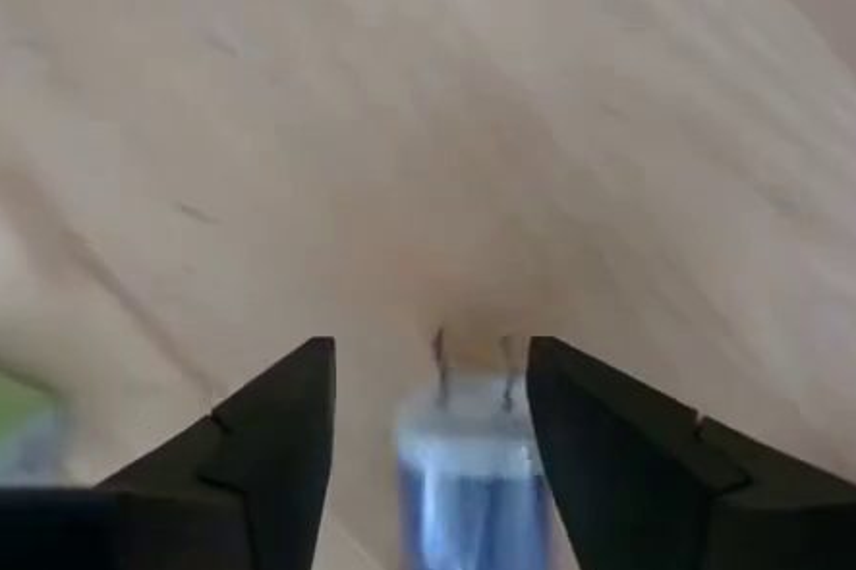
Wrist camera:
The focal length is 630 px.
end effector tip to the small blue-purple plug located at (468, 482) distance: 1.0 inches
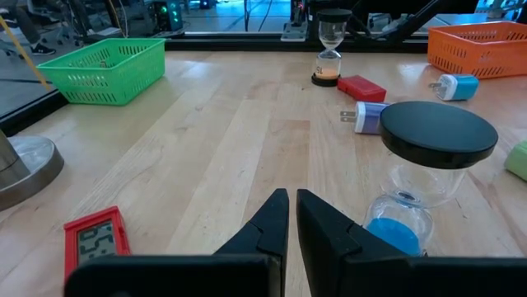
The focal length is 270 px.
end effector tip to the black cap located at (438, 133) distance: 2.6 inches
